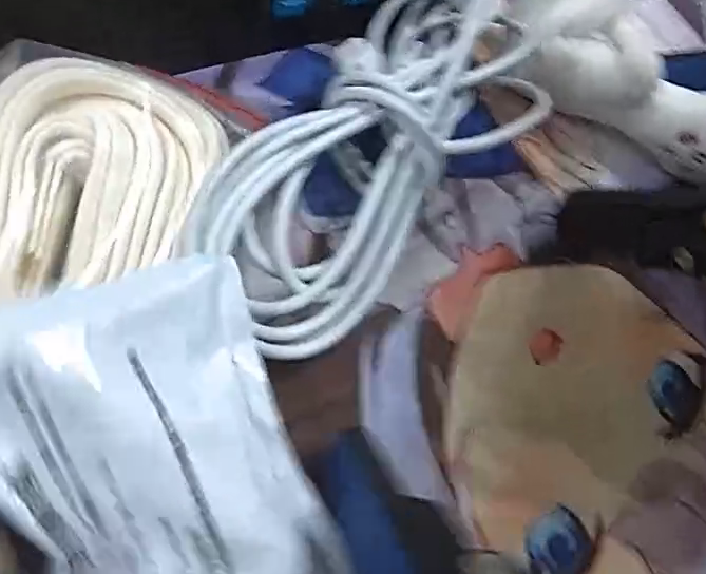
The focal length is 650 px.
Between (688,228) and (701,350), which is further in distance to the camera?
(701,350)

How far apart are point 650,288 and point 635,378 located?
0.029m

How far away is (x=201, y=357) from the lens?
0.098 meters

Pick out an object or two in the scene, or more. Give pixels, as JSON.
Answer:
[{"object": "coiled white cable", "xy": [380, 165]}, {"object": "clear plastic packet", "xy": [137, 471]}]

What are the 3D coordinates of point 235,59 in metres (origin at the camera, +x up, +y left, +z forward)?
(0.063, 0.030, 0.169)

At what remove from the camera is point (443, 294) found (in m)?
0.154

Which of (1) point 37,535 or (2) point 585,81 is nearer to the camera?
(1) point 37,535

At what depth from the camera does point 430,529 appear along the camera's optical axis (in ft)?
0.299

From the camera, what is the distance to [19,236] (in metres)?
0.107

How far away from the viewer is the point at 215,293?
10.0 cm

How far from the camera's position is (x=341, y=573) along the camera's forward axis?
0.108m

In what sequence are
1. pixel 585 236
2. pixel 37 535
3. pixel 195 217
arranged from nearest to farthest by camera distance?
pixel 37 535, pixel 195 217, pixel 585 236

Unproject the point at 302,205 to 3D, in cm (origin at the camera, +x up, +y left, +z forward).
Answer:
(1.9, 1.2, 15.4)

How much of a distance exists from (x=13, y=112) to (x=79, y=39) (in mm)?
26

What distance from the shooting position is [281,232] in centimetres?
13.2

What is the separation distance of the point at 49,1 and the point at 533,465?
0.488ft

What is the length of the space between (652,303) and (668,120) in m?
0.053

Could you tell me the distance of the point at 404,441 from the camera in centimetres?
13.6
